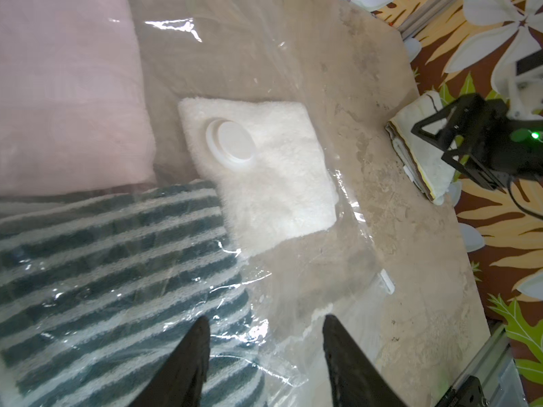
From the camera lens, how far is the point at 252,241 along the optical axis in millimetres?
203

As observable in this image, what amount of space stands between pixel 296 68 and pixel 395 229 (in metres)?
0.297

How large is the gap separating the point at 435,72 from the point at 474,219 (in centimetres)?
37.4

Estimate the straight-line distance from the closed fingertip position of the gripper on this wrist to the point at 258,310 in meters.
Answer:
0.149

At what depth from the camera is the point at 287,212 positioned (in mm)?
234

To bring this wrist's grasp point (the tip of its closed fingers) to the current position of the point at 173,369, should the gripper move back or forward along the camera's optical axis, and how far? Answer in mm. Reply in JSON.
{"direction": "back", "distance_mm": 29}

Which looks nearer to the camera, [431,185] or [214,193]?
[214,193]

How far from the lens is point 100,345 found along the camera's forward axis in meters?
0.133

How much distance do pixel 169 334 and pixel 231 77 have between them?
0.850 ft

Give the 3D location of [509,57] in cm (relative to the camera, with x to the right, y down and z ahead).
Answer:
(51.4, -29.6, 49.0)

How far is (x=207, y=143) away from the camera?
0.199 m

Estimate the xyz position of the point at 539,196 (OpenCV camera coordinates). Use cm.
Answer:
(55.1, -1.3, 47.1)

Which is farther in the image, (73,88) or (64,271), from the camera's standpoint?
(73,88)

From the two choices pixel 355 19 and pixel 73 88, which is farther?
pixel 355 19

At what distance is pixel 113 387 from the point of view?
0.135 meters

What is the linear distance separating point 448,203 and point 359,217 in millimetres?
318

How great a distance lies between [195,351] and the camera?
0.076 metres

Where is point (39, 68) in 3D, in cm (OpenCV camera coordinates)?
(-14.8, -8.1, 14.3)

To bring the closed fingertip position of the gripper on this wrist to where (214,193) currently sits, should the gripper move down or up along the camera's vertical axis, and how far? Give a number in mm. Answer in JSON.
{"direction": "up", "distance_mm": 57}

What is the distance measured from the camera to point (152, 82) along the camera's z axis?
0.223 metres

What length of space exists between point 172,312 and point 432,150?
53.7 cm

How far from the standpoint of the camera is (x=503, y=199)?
1.697ft

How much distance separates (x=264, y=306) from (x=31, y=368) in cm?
17.0

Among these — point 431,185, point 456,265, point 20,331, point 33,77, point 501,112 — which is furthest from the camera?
point 456,265

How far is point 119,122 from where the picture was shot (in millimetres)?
167

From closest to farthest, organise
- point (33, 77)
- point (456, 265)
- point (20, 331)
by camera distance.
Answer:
point (20, 331)
point (33, 77)
point (456, 265)

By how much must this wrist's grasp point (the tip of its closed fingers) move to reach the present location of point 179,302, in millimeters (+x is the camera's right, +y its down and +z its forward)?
(-62, 14, 60)
